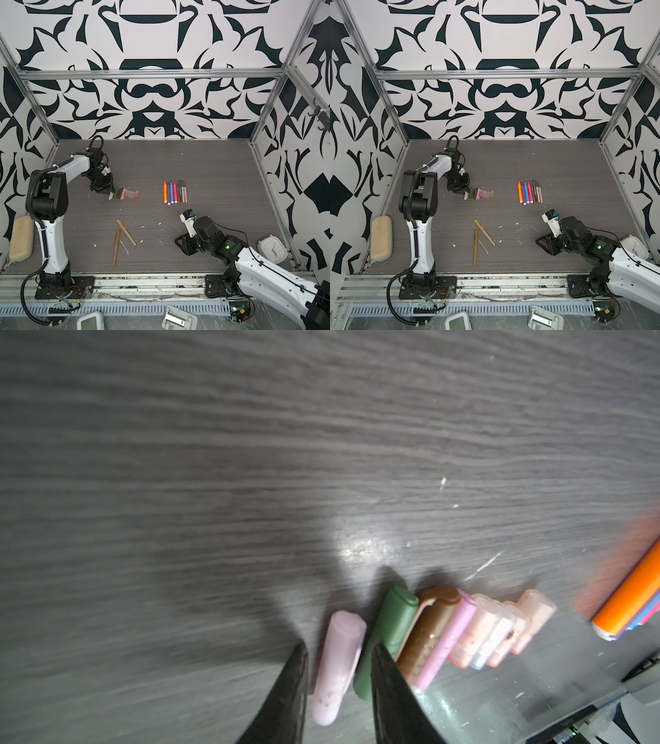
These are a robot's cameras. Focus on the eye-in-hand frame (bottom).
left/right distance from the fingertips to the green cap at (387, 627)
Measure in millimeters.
21 mm right
